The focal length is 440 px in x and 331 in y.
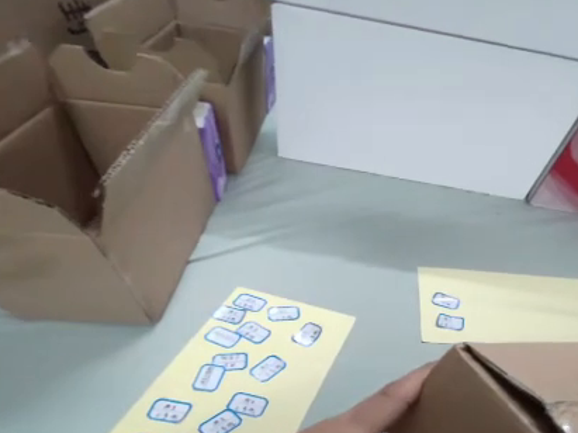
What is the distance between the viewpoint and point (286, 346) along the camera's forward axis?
1.222ft

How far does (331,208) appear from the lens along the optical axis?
54.9 centimetres

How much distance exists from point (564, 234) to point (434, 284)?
0.750ft

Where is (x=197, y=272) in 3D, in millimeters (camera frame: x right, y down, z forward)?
(-86, 74, 456)

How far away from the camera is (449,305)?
0.407m

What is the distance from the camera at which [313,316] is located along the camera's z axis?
0.400 meters

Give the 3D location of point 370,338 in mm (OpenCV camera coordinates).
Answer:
(72, 146, 383)

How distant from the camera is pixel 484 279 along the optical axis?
1.441 feet

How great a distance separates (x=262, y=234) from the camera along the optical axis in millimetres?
507

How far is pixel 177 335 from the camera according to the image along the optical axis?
0.392 metres

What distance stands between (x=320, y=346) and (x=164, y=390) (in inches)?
4.99

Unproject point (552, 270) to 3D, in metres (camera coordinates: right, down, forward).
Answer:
(0.298, 0.077, 0.454)

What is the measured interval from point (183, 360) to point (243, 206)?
254 millimetres

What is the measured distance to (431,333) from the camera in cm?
37.9

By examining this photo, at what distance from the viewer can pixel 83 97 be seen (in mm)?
455

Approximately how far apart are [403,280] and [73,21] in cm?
47.9
